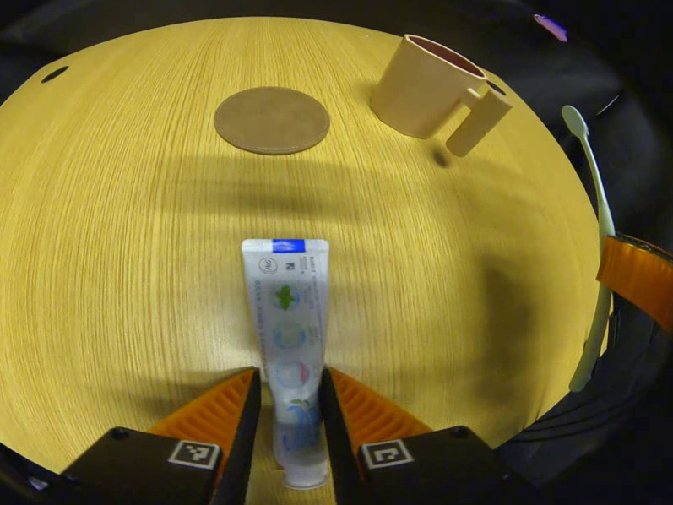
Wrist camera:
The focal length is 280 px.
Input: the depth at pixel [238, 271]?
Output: 0.148 m.
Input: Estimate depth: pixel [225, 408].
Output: Pixel [225, 408] sits about 0.090 m away.
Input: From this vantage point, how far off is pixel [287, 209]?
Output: Looks like 0.168 m.
